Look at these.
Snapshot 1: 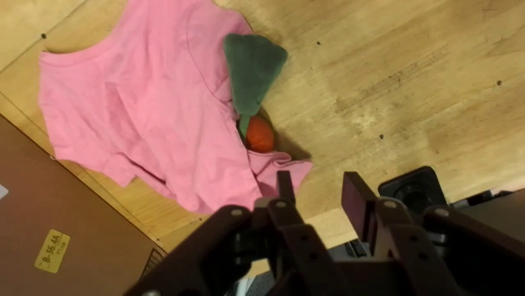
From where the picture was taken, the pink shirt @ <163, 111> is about 34.3 cm away.
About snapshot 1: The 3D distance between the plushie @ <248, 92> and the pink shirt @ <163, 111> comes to 11.0 cm.
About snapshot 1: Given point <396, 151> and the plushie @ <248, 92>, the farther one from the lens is point <396, 151>.
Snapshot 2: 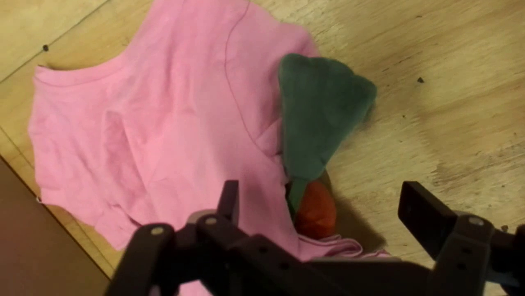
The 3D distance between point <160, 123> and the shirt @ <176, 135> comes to 1.8 cm.
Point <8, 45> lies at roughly 26.9 cm from the camera.
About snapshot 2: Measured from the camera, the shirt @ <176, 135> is 23.8 cm away.
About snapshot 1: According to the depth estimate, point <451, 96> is 35.6 cm from the camera.
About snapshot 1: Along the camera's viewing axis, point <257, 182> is 33.3 cm out.
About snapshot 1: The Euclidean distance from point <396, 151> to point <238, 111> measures 22.2 cm.
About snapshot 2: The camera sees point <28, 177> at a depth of 31.9 cm.
